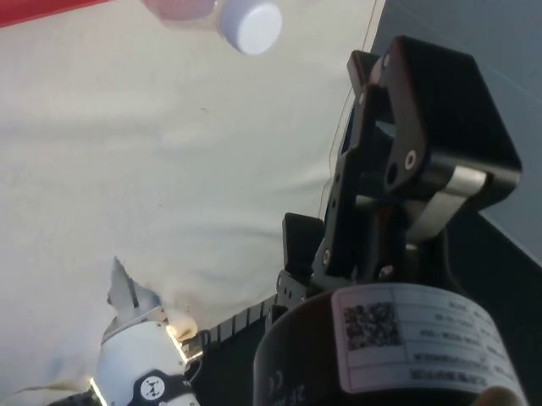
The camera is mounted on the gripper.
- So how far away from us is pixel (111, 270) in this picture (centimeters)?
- It's roughly 74.9 cm from the lens.
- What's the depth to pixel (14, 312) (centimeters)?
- It's 68.6 cm away.
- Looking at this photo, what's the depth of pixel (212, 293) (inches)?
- Approximately 39.4 in.
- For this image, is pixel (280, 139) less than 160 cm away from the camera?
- yes
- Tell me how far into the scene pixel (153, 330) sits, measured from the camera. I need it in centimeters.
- It's 88.6 cm away.
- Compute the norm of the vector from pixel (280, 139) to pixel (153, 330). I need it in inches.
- 15.5 in
